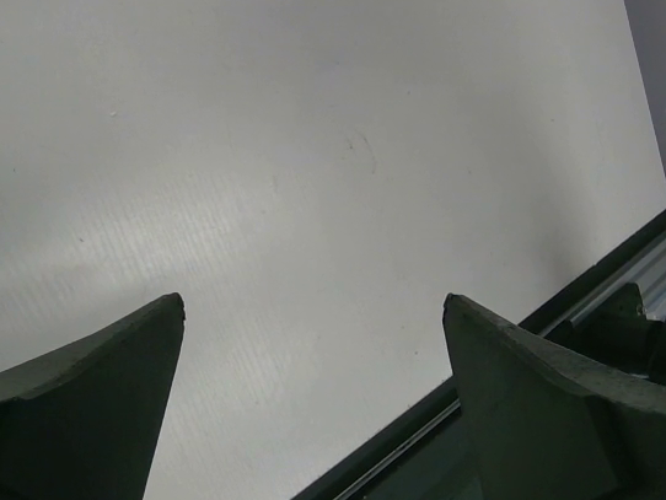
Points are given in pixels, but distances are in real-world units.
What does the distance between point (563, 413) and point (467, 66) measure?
18.14 inches

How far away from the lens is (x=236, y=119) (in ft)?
1.136

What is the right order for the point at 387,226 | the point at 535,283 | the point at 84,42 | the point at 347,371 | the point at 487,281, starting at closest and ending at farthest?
the point at 84,42
the point at 347,371
the point at 387,226
the point at 487,281
the point at 535,283

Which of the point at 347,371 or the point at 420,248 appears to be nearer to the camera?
the point at 347,371

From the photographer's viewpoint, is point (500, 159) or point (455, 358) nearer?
point (455, 358)

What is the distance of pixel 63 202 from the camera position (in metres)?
0.284

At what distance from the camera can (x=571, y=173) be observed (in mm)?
570

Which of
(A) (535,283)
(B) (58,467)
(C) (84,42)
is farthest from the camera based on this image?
(A) (535,283)

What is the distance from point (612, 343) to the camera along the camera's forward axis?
54.1 cm

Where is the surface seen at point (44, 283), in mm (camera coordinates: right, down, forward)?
(-171, 20, 278)

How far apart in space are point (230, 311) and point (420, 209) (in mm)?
199

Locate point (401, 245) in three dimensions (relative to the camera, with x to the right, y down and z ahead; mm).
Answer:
(60, -4, 427)

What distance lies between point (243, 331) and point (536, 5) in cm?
48.3

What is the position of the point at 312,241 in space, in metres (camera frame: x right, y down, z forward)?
(-0.016, -0.007, 0.378)

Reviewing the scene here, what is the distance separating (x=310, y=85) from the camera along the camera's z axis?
0.380 metres

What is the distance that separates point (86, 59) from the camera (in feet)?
0.960

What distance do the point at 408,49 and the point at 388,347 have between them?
0.266m

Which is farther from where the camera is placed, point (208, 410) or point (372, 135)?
point (372, 135)

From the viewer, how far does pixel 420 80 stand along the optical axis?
44.5cm

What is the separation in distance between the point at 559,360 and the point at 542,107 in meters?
0.521

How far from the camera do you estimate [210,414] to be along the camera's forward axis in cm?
33.1

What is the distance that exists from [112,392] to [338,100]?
338mm

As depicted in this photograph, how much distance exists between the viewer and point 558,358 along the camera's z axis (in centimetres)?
9.4
